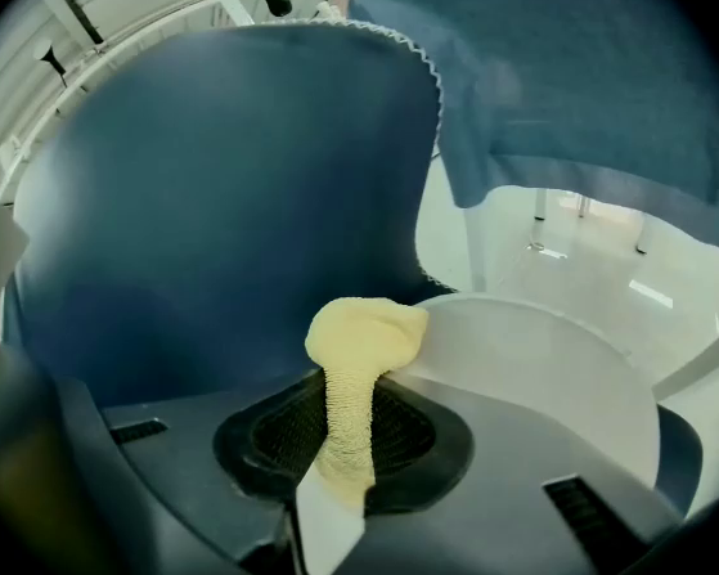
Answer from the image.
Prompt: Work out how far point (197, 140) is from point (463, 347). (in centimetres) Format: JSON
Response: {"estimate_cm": 26.1}

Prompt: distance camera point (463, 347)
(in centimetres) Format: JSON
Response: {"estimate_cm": 15.8}

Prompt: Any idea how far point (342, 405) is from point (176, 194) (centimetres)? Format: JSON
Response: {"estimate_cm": 17.1}

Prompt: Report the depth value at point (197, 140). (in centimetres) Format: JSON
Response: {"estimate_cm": 8.4}

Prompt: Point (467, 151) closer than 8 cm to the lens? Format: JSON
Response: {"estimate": false}

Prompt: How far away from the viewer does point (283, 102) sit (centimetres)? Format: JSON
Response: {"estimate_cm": 9.6}

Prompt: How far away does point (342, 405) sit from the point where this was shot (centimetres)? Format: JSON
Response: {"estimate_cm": 9.9}

